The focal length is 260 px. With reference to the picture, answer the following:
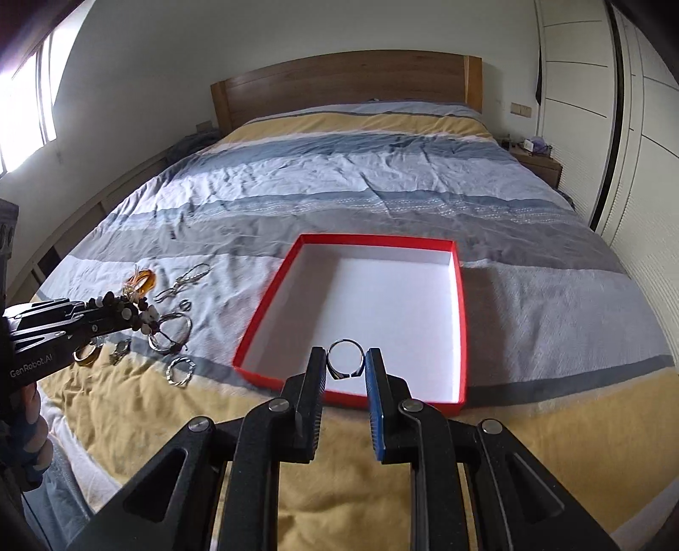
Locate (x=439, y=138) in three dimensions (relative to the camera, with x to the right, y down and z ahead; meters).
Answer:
(0.402, -0.643, 0.935)

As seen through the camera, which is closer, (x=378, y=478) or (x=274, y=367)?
(x=378, y=478)

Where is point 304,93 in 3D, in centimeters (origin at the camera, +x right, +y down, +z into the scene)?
(-26.8, -127.4, 133.6)

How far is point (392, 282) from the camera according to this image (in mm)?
316

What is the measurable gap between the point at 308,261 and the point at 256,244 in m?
0.119

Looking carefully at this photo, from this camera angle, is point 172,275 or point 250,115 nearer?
point 172,275

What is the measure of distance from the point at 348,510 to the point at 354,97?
1.814 meters

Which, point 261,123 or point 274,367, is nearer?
point 274,367

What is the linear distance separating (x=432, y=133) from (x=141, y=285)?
1.232 meters

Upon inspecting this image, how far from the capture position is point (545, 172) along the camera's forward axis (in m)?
1.124

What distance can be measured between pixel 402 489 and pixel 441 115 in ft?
4.820

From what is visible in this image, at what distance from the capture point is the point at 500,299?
0.276 m

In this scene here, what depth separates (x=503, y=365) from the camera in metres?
0.218

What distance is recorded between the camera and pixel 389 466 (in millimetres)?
172

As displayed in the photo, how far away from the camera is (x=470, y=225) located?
0.403 metres

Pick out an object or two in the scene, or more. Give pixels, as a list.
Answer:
- silver ring [346,358]

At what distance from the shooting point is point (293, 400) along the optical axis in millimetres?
79

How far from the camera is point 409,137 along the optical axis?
3.096 ft
